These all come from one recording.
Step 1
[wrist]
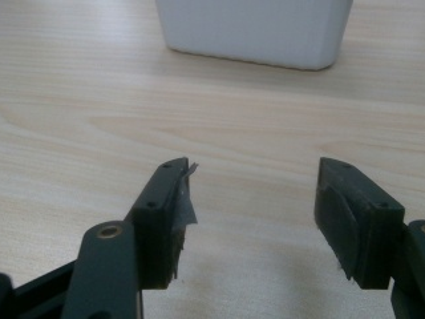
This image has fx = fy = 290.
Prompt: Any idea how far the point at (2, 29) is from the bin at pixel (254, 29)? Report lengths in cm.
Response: 27.4

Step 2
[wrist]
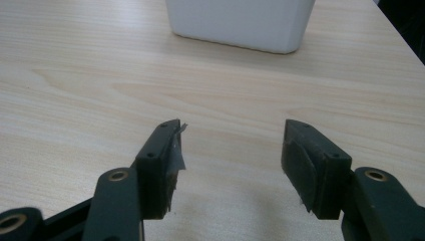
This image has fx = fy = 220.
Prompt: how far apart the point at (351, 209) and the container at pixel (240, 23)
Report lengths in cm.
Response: 18.7

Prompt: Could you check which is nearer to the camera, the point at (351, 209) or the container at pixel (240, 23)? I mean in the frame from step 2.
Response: point at (351, 209)

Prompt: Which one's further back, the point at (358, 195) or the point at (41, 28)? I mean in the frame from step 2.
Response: point at (41, 28)

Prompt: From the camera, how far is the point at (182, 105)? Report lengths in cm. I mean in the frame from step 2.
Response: 17.2

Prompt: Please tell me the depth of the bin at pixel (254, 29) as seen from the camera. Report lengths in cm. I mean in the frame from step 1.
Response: 20.8

